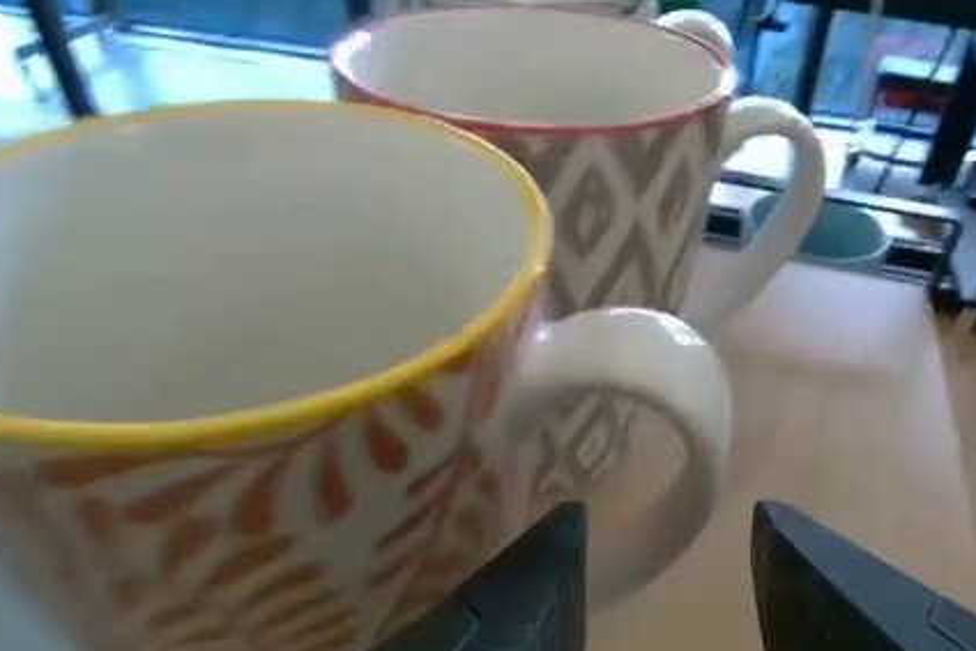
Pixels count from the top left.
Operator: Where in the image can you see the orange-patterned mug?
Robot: (x=203, y=369)
